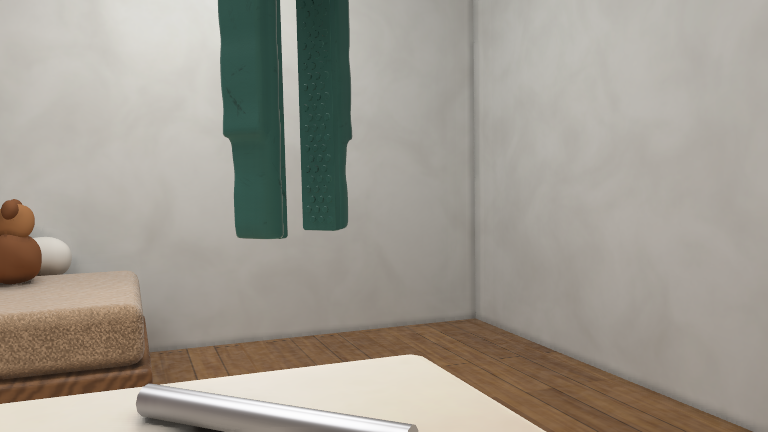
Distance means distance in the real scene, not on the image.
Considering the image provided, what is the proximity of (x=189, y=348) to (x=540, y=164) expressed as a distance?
196.0 cm

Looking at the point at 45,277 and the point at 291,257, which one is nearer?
the point at 45,277

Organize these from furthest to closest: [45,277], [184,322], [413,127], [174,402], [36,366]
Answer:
1. [413,127]
2. [184,322]
3. [45,277]
4. [36,366]
5. [174,402]

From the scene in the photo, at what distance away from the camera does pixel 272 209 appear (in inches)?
9.47

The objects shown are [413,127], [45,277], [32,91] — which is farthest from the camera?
[413,127]

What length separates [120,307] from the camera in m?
2.19

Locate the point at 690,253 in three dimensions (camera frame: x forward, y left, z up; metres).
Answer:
(2.423, -1.100, -0.135)

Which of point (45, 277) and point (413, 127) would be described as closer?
point (45, 277)

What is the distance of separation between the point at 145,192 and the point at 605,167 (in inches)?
83.83

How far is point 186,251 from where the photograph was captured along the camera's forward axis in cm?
335.0

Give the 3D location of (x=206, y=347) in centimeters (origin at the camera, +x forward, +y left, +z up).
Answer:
(339.0, 89.1, -66.0)

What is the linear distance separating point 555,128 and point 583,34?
17.43 inches

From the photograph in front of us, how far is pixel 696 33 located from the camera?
236.0 cm

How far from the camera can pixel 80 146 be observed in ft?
10.35

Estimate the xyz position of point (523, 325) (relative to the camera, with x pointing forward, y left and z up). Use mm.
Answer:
(3475, -718, -563)

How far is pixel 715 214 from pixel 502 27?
166.5 cm

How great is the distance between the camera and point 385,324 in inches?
147.80

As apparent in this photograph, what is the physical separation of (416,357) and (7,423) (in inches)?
8.93

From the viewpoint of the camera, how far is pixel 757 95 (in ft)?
7.03

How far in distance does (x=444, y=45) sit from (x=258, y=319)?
71.40 inches

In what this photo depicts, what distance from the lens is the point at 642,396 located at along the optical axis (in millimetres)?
2561

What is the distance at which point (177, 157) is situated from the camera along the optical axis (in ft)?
10.86
